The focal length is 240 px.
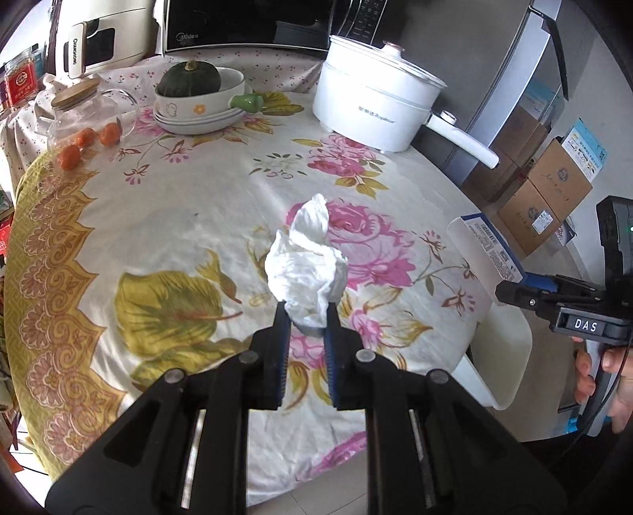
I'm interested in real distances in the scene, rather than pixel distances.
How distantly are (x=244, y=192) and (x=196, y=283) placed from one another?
127mm

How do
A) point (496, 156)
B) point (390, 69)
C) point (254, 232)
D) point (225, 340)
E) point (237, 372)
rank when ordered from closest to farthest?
point (237, 372), point (225, 340), point (254, 232), point (390, 69), point (496, 156)

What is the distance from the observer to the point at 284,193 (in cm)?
28.7

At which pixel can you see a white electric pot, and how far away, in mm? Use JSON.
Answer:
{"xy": [376, 106], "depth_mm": 328}

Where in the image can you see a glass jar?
[79, 111]

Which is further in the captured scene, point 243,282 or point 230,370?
point 243,282

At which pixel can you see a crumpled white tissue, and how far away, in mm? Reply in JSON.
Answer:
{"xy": [306, 263], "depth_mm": 122}

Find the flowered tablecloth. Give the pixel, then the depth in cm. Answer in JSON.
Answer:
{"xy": [158, 221], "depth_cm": 22.7}

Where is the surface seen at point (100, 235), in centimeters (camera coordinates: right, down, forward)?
(-22.6, -1.6, 19.6)

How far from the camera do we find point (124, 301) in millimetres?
171

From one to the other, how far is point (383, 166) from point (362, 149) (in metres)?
0.052

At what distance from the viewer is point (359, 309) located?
22.7 centimetres

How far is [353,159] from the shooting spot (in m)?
0.377

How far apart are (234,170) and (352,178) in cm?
16.8

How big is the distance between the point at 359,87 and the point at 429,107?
140 mm

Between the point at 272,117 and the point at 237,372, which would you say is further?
the point at 272,117

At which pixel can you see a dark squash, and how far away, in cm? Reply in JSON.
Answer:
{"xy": [190, 79], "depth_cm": 25.6}

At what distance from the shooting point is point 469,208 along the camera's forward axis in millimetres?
395

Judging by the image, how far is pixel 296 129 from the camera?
0.389 metres

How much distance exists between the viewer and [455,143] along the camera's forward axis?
1.332ft

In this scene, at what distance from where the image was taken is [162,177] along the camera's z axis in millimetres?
263

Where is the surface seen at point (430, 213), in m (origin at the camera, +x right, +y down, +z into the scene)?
(0.195, -0.056, 0.344)

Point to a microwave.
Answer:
(245, 23)
